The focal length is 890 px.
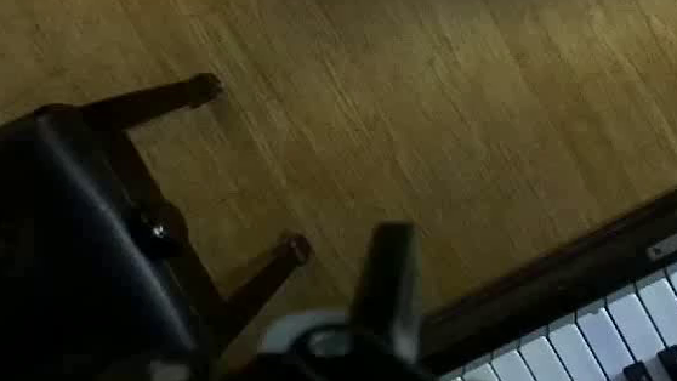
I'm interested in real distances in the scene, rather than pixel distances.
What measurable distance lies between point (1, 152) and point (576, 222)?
31.40 inches

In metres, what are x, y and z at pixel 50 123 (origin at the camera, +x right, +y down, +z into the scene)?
(-0.304, -0.073, 1.022)

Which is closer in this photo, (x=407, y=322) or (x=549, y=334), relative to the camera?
(x=407, y=322)

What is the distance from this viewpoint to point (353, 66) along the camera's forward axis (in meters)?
1.387

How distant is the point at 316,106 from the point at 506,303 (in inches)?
31.96

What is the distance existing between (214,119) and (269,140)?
0.316 ft

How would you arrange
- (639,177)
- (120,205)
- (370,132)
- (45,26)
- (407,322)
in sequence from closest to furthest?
(407,322), (120,205), (639,177), (370,132), (45,26)

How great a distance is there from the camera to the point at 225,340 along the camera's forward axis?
111.2 centimetres

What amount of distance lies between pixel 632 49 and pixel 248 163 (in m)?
0.633

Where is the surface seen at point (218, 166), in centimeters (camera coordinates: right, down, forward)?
(-18.8, -3.9, 149.2)

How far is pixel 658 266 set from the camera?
0.600 m

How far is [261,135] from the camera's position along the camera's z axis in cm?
145.7

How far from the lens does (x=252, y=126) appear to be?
4.784ft

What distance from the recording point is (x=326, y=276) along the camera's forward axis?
58.47 inches

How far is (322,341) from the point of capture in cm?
11.9

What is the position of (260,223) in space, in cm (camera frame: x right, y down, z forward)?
(-12.3, 5.4, 149.6)

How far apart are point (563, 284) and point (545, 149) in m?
0.734

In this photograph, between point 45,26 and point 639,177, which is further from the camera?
point 45,26

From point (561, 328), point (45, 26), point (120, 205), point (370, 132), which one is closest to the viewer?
point (561, 328)

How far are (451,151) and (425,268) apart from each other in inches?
7.89

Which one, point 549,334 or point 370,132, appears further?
point 370,132

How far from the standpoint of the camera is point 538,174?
1346 millimetres

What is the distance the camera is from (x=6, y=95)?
1.573 metres
